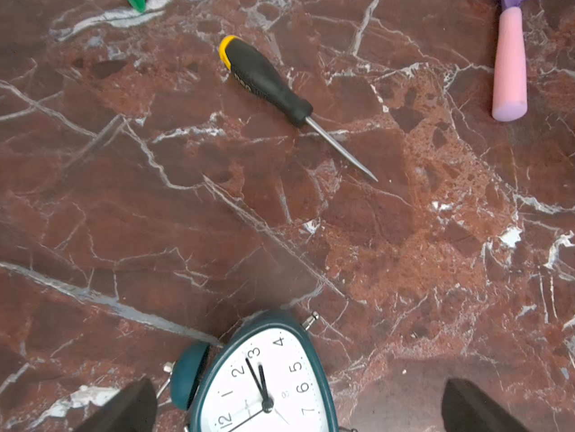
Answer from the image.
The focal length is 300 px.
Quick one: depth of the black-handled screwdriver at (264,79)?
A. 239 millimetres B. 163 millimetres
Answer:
A.
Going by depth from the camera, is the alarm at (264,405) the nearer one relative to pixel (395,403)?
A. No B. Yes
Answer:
B.
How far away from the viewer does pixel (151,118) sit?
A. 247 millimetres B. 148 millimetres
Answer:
A.
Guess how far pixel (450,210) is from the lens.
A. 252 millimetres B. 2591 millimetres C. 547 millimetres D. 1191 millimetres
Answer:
A.
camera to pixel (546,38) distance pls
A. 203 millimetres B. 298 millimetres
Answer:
B.
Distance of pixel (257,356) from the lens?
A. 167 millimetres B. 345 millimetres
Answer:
A.
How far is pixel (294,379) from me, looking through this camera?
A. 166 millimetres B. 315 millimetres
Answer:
A.
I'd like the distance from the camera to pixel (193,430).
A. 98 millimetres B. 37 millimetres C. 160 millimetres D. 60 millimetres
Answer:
C.
